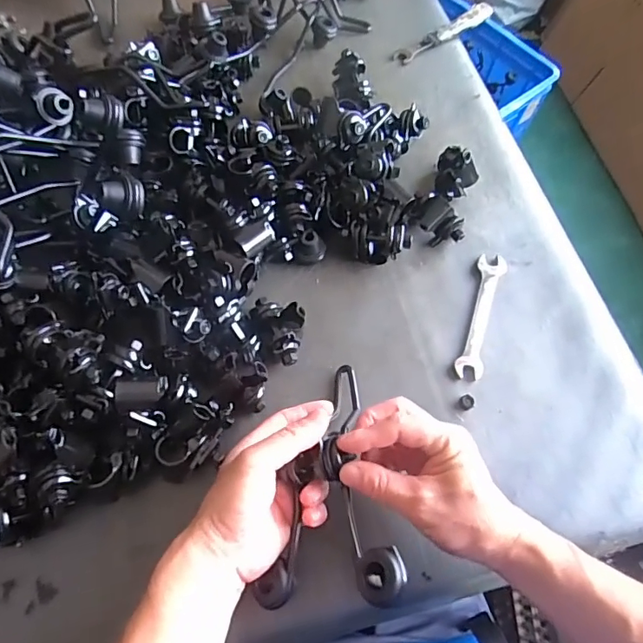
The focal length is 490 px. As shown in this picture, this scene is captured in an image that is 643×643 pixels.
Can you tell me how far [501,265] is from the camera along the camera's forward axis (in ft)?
1.700

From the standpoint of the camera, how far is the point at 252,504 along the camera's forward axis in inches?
12.73

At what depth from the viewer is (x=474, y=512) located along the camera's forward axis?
0.319 meters

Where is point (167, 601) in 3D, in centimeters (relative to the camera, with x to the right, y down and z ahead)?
(-9.4, 17.1, 29.9)

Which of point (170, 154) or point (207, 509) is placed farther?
point (170, 154)

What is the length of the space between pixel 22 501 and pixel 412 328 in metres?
0.356

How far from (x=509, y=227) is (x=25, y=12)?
27.84 inches

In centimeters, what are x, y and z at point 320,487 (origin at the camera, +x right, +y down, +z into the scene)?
(-0.1, 12.4, 36.6)

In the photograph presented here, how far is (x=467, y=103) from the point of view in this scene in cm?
62.5

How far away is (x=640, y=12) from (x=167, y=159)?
1635mm

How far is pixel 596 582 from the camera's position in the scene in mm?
308

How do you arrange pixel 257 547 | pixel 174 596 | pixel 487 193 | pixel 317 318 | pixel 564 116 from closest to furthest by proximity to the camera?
pixel 174 596 → pixel 257 547 → pixel 317 318 → pixel 487 193 → pixel 564 116

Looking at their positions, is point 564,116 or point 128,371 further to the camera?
point 564,116

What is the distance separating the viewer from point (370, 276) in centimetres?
50.9

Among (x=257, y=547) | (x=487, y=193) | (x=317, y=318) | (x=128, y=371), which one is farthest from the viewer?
(x=487, y=193)

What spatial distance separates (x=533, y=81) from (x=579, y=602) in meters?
1.462

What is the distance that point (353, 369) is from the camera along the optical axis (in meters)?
0.453

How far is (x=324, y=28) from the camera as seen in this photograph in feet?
2.105

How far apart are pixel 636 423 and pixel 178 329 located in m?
0.423

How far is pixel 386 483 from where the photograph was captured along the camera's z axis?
0.337 meters

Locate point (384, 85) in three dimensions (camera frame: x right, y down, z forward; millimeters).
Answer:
(82, -307, 631)

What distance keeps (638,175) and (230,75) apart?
1.507 m

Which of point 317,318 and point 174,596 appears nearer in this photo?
point 174,596
